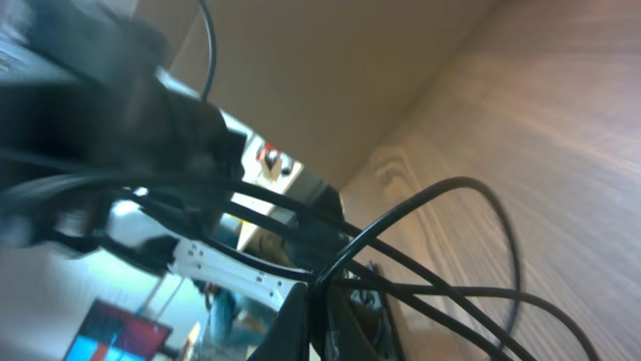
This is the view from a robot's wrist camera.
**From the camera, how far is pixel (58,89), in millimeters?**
The distance from the camera to pixel (58,89) is 107mm.

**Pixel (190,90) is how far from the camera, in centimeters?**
The camera is separated from pixel (190,90) by 93.6cm.

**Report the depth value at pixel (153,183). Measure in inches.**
Along the camera's viewing axis, pixel (153,183) is 6.9in out.

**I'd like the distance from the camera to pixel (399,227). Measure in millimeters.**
In camera coordinates, pixel (399,227) has a depth of 654mm.

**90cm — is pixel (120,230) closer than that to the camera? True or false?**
true

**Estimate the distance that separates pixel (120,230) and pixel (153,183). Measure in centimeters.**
Going straight from pixel (120,230) to pixel (153,183) covers 26.8cm.

